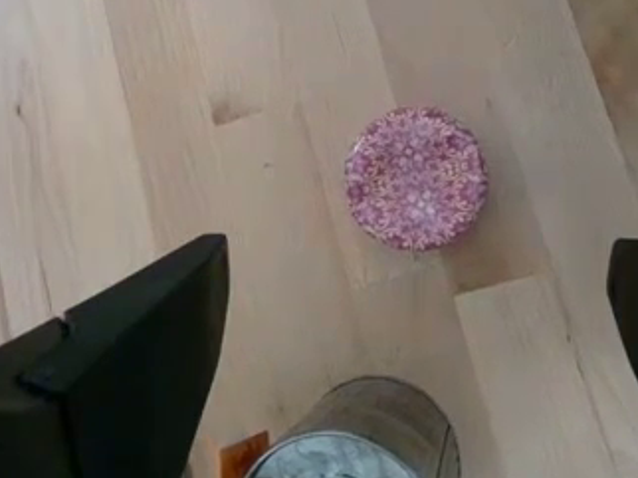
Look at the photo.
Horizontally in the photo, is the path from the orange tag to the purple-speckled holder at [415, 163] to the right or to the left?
Right

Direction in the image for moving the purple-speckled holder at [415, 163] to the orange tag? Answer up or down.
Down

